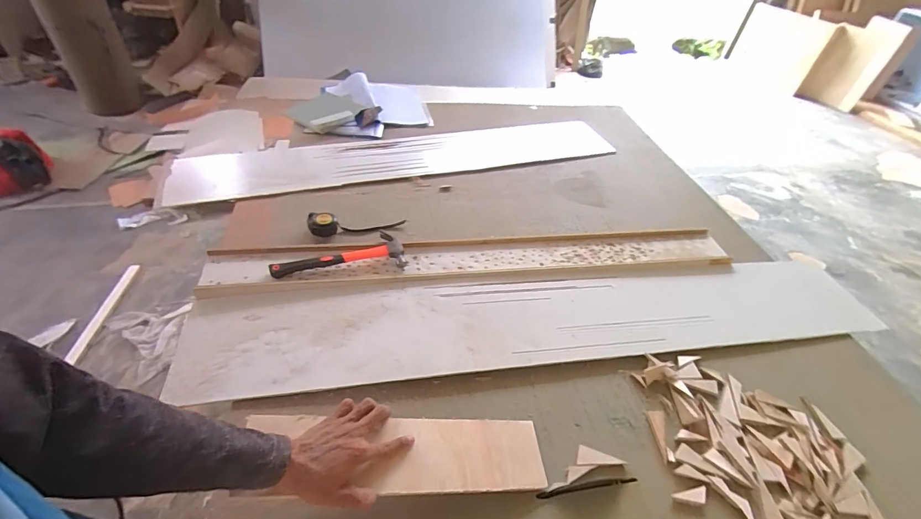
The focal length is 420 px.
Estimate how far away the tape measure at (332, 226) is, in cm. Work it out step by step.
Opposite edges: (306, 221), (406, 221)
True size ≈ 23.1 cm
Apparent size = 406 − 306 = 100 px
Depth = focal length × true size / apparent size = 420 × 23.1 / 100 = 97.0 cm
